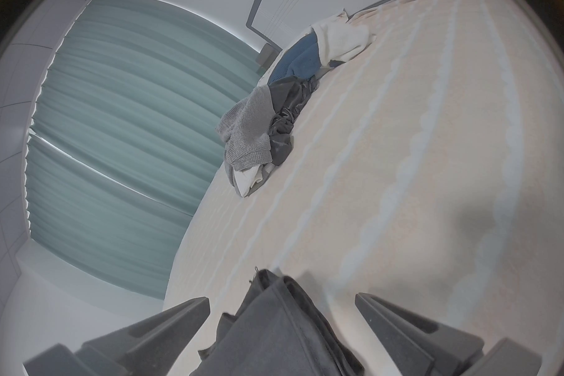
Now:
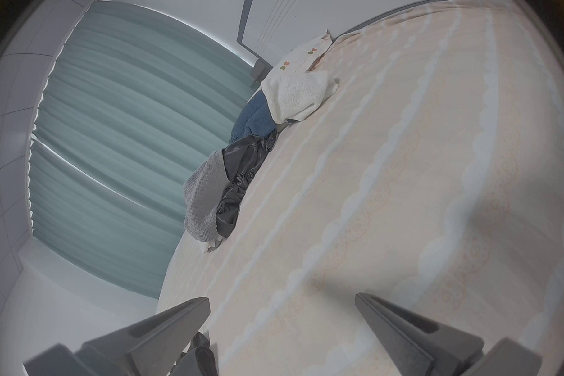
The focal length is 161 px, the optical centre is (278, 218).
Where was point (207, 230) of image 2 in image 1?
[261, 149]
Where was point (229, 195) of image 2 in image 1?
[278, 125]
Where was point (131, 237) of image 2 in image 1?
[134, 232]
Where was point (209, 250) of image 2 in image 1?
[250, 190]
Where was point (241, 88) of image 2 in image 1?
[247, 73]
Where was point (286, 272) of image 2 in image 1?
[414, 119]
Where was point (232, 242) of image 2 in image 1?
[296, 159]
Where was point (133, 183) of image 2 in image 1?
[137, 173]
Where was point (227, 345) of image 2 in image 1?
[346, 252]
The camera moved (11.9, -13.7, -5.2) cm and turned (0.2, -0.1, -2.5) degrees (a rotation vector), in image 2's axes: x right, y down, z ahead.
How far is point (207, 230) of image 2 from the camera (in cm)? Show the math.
Match in image 1: (261, 149)
Lens distortion: small
Without the rotation = (261, 149) rotated by (-0.2, 0.1, 2.5) degrees = (264, 149)
Disparity in y = 149 - 230 = -81 px
Pixels from centre = 149 - 218 = -69 px
Depth = (focal length * move down - pixels from centre * move ahead) / disparity = (161 * (-13.7) - (-69) * (-5.2)) / (-81) = (-2205.7 - 358.8) / (-81) = -2564.5 / (-81) = 31.7 cm
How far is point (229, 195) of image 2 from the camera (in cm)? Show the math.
Match in image 1: (278, 125)
Lens distortion: too large to triangulate
Estimated depth: about 34.9 cm
